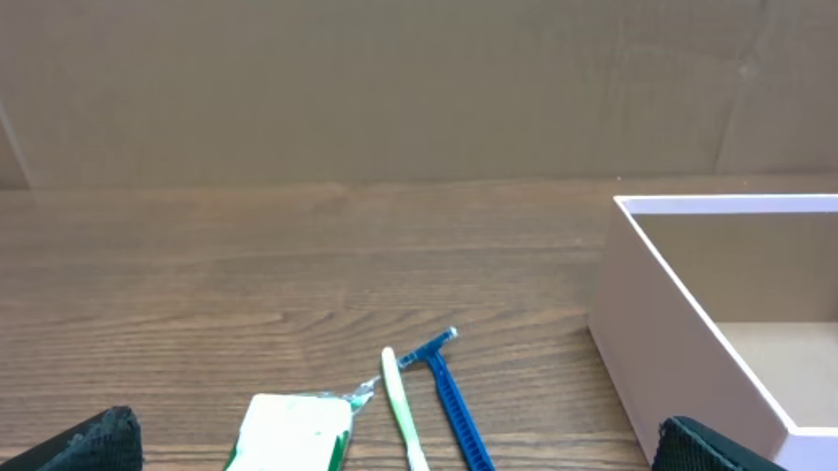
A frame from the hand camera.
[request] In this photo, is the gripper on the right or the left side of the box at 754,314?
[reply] left
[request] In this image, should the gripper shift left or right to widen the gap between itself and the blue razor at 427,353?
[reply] left
